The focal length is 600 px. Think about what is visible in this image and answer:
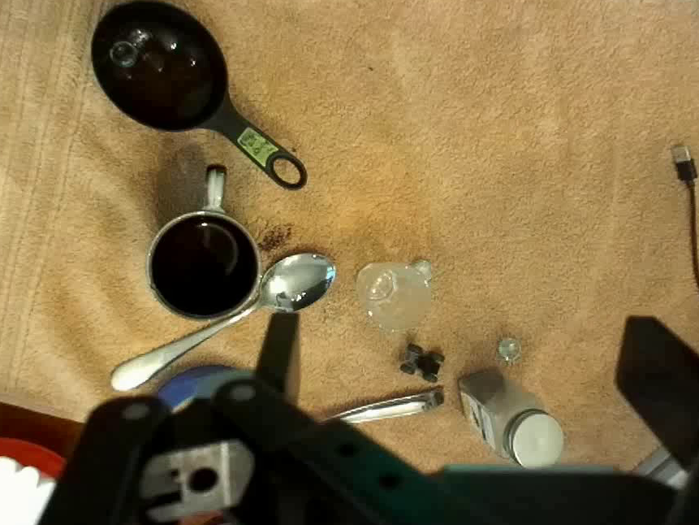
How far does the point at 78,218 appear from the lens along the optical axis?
1.464ft

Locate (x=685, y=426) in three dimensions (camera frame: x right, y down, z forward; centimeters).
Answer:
(7.3, 3.5, 12.9)

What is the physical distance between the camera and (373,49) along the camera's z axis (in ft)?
1.542

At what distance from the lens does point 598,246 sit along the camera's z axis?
53.1 cm

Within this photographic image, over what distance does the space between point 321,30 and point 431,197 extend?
158 millimetres

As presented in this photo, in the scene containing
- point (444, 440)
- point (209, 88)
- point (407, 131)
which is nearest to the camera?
point (209, 88)

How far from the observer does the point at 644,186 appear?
0.532 m

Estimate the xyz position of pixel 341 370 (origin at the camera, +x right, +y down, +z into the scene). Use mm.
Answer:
(-7, 92, 506)

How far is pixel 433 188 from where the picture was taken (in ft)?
1.628

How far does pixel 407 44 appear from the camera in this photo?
0.474m

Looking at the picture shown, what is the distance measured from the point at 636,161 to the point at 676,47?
101mm

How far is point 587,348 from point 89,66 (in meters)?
0.477

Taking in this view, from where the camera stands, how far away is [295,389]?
145 mm

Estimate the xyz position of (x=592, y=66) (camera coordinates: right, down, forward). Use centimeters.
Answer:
(20.4, -16.5, 50.6)

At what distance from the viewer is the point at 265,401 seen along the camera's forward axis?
11.2cm

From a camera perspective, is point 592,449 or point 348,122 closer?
point 348,122

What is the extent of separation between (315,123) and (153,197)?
5.41 inches

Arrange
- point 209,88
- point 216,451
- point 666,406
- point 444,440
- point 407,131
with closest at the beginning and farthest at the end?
1. point 216,451
2. point 666,406
3. point 209,88
4. point 407,131
5. point 444,440

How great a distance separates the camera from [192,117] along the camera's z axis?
1.445 feet

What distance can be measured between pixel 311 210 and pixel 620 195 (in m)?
0.276

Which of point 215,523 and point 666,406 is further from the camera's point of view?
point 215,523

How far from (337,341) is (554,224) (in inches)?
8.43

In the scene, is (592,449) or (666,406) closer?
(666,406)
